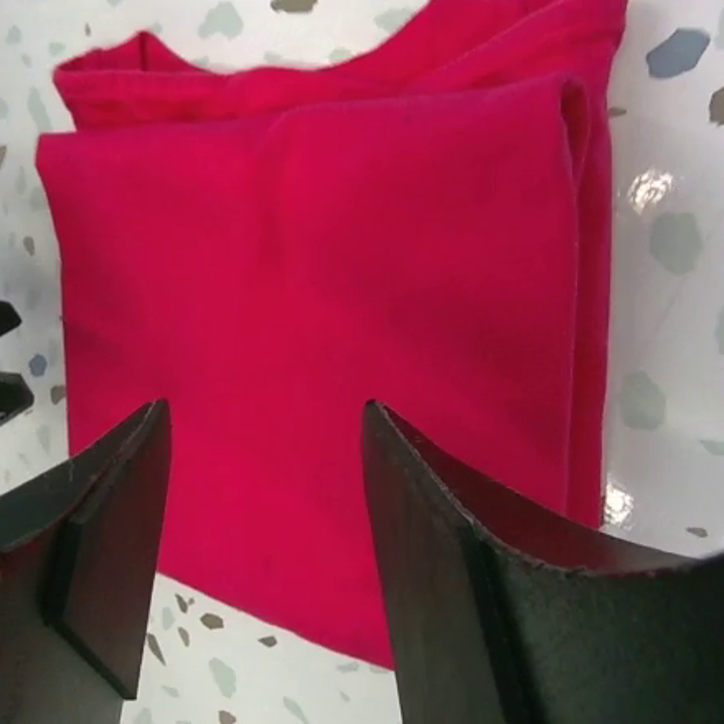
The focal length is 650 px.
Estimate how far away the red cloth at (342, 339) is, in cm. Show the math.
Actual size ≈ 21.8 cm
Edges: (331, 66), (355, 656)
Size in the image = √((355 − 331)² + (656 − 66)²) = 590 px
Depth = focal length × actual size ÷ size in the image = 650 × 21.8 ÷ 590 = 24.0 cm
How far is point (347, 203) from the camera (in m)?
0.203
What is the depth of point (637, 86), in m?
0.190
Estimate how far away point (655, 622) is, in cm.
4.1
